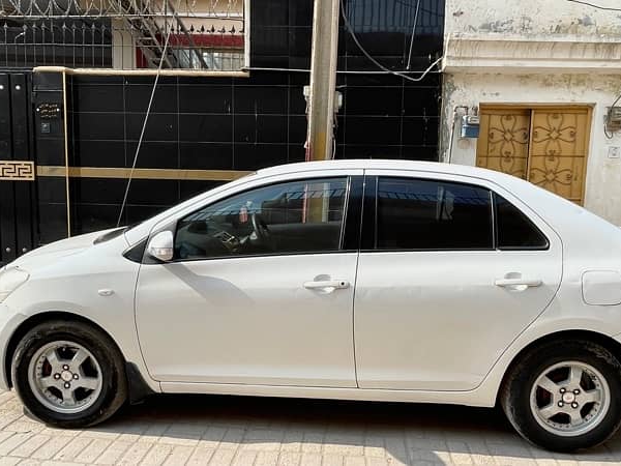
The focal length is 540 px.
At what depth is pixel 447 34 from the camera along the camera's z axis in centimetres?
686

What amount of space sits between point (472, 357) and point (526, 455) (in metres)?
0.68

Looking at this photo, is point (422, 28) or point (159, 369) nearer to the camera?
point (159, 369)

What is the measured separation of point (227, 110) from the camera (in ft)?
23.9

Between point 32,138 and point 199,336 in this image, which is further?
point 32,138

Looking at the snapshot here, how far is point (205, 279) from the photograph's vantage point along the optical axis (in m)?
3.32

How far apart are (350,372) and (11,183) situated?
6.38 meters

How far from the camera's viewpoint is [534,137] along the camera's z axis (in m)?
7.01

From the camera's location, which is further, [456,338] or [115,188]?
[115,188]

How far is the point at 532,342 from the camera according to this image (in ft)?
10.3

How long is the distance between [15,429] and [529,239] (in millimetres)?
3434

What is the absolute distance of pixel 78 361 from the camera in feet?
11.4

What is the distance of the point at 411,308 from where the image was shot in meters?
3.17

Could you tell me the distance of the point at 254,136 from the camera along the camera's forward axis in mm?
7295

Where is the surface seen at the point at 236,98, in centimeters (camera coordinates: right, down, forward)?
(-99, -179, 726)

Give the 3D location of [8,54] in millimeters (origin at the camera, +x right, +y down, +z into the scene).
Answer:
(-4870, -2884, 8848)

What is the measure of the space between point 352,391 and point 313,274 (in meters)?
0.76

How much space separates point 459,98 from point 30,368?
18.7 ft

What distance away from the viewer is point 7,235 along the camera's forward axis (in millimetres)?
7725

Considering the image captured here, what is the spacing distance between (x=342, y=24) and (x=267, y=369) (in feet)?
17.1

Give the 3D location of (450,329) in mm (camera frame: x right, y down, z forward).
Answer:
(825, 569, 3163)
